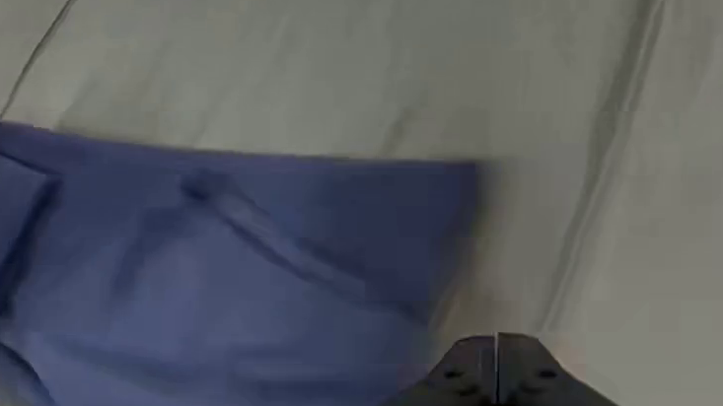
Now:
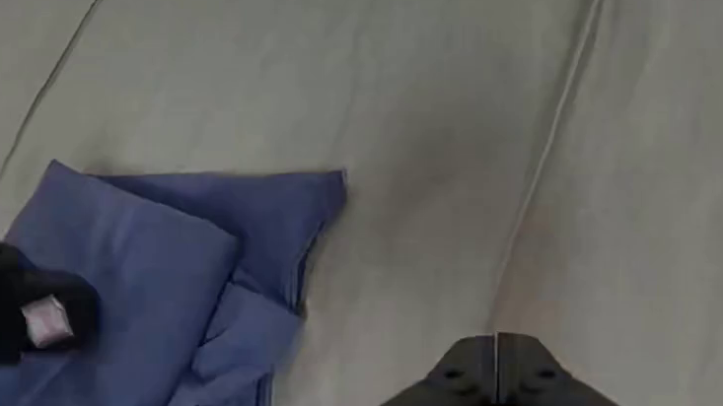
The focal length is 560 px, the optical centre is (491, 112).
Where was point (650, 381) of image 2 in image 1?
[711, 391]
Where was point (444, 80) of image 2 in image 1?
[493, 60]
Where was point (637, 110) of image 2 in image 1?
[700, 107]
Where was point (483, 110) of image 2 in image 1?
[537, 96]
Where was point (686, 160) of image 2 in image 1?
out of view
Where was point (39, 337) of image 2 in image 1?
moved
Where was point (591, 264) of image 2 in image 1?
[653, 267]
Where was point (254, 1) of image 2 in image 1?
out of view
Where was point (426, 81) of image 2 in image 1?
[473, 60]
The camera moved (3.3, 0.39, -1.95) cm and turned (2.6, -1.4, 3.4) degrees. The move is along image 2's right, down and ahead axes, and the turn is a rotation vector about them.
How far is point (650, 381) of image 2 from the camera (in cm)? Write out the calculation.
In image 1: (711, 391)
Lens distortion: too large to triangulate
Estimated depth ≈ 20.1 cm
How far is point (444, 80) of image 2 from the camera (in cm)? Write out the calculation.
In image 1: (493, 60)
Lens distortion: small
Without the rotation = (493, 60) rotated by (-2.6, 1.4, -3.4) degrees = (504, 85)
Shift in x = 504 - 444 = 60 px
Pixels from centre = 504 - 491 = 13 px
Depth = (focal length · move right - pixels from centre · move ahead) / shift = (560 · 3.3 - 13 · (-1.95)) / 60 = (1848 - (-25.35)) / 60 = 1873.35 / 60 = 31.2 cm
